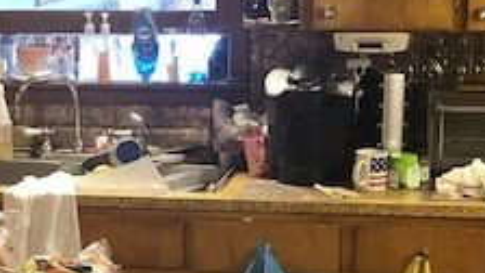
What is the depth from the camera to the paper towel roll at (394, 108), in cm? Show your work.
Opposite edges: (395, 70), (391, 155)
Physical size across the line of sight ≈ 23.9 cm
Size in pixels = √((395 − 391)² + (155 − 70)²) = 85 px
Focal length ≈ 1490 px
Depth = focal length × physical size ÷ size in pixels = 1490 × 23.9 ÷ 85 = 419.0 cm
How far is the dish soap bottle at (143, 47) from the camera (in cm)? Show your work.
Opposite edges: (145, 11), (145, 82)
Physical size across the line of sight ≈ 22.3 cm
Size in pixels = 82 − 11 = 71 px
Depth = focal length × physical size ÷ size in pixels = 1490 × 22.3 ÷ 71 = 468.0 cm
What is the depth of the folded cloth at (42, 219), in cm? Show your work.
Opposite edges: (47, 176), (47, 259)
Physical size across the line of sight ≈ 20.6 cm
Size in pixels = 259 − 176 = 83 px
Depth = focal length × physical size ÷ size in pixels = 1490 × 20.6 ÷ 83 = 369.8 cm
